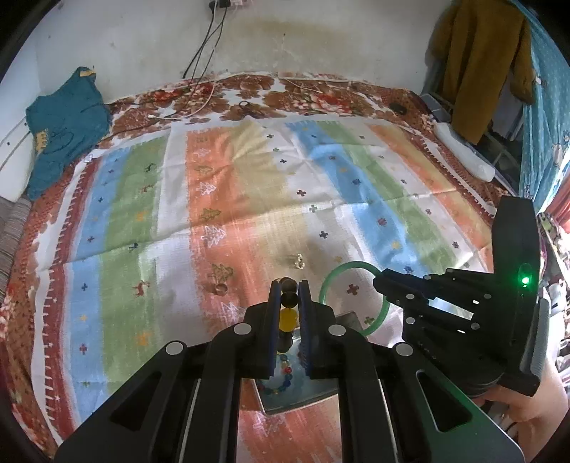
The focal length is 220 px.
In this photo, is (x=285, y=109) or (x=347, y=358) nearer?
(x=347, y=358)

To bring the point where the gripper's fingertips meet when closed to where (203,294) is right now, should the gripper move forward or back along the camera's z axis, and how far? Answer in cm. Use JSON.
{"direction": "forward", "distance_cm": 16.9}

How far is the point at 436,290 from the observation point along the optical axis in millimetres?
156

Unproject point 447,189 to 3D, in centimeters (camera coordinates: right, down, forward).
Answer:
(53.5, -15.3, 58.7)

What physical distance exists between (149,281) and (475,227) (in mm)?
823

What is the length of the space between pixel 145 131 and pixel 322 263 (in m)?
0.675

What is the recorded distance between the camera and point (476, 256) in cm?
41.9

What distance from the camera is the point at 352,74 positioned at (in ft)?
2.890

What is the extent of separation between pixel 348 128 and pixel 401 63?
732 mm

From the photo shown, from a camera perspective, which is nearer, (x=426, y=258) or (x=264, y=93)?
(x=426, y=258)

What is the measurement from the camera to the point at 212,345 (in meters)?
0.067

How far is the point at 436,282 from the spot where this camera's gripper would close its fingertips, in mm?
136

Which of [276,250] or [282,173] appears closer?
[276,250]

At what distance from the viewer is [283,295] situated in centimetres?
11.7

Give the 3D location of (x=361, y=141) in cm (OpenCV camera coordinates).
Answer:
(24.0, -31.1, 65.2)

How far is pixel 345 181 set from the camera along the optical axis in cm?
49.6

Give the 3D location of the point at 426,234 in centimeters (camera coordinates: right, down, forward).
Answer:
(32.0, -0.1, 44.0)

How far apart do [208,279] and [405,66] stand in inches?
55.19

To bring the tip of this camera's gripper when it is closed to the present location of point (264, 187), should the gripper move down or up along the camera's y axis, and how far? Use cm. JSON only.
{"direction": "up", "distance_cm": 13.3}

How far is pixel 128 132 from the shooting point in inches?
21.30

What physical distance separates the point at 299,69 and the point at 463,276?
105.9 cm

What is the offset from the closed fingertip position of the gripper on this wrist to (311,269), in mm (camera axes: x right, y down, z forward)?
(38, 21, 225)

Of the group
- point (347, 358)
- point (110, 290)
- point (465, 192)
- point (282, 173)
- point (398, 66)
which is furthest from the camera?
point (398, 66)

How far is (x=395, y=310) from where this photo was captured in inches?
12.33

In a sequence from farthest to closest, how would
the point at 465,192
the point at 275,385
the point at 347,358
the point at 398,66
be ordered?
the point at 398,66
the point at 465,192
the point at 275,385
the point at 347,358

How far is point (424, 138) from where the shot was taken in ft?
2.615

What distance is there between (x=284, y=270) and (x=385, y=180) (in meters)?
0.383
